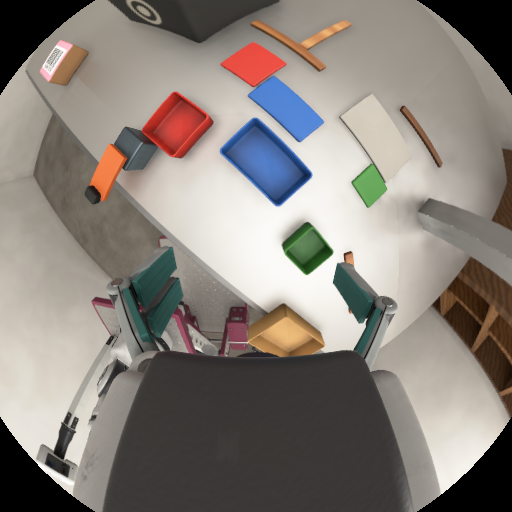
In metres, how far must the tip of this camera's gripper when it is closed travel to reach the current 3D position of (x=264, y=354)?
0.108

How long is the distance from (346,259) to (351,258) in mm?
12

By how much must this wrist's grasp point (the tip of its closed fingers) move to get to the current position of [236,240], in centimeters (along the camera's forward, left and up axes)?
(20.8, 3.7, 4.2)

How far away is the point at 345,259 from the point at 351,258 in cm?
1.4

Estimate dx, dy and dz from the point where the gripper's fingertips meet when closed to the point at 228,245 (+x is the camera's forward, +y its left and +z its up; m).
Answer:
(0.213, 0.053, 0.033)

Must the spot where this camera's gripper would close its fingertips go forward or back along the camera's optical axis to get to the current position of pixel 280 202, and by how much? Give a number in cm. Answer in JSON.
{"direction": "forward", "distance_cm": 14.9}

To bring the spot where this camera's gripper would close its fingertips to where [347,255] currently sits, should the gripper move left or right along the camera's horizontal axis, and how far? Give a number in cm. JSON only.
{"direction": "right", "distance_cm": 18.7}

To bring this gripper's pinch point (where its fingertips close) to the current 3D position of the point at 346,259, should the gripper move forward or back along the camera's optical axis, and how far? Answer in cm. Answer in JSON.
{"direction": "forward", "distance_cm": 21.2}

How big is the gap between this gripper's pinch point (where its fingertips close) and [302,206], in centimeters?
22.3

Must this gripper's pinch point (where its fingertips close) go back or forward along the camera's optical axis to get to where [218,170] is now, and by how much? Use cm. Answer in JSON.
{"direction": "forward", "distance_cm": 15.4}

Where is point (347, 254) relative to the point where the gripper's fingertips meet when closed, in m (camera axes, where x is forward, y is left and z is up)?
(0.209, -0.187, 0.016)

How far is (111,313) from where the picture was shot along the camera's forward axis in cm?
42.2

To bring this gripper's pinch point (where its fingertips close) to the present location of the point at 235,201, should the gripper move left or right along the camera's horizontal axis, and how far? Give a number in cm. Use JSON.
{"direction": "left", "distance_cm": 3.6}

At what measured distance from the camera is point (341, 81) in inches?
7.93

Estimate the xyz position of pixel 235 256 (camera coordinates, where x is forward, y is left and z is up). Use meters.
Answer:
(0.355, 0.040, -0.001)

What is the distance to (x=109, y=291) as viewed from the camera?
2.73 inches

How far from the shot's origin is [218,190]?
30.1cm

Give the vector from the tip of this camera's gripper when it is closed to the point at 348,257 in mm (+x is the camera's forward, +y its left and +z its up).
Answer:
(210, -190, 10)

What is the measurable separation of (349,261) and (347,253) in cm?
1.8

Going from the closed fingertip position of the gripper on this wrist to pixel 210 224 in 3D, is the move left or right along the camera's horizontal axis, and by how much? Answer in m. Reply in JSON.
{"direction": "left", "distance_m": 0.085}
